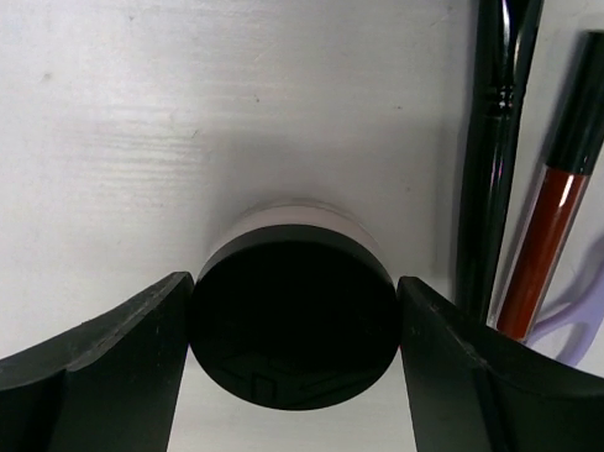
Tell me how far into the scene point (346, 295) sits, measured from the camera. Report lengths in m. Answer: roughly 0.130 m
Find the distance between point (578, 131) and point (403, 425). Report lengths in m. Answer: roughly 0.131 m
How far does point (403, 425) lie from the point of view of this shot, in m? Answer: roughly 0.197 m
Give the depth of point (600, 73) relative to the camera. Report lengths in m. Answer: roughly 0.128 m
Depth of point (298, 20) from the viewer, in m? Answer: roughly 0.131 m
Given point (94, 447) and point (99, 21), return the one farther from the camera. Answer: point (99, 21)
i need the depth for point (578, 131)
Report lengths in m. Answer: roughly 0.135 m
